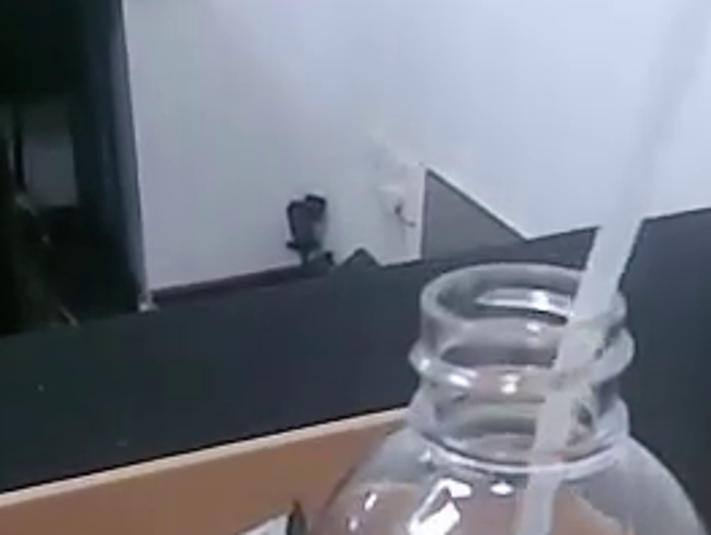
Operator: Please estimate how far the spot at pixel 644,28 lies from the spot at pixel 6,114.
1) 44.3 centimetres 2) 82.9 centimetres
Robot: 2)
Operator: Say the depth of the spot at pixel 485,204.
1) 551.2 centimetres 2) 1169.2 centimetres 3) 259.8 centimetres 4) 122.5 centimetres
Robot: 4)
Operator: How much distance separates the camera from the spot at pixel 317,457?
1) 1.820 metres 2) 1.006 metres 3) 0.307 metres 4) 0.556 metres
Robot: 3)
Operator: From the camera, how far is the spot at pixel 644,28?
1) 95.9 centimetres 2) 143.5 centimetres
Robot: 1)
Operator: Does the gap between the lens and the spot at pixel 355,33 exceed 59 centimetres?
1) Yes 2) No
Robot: 1)
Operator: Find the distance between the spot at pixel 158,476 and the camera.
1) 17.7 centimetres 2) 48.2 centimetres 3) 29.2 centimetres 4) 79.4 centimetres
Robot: 3)
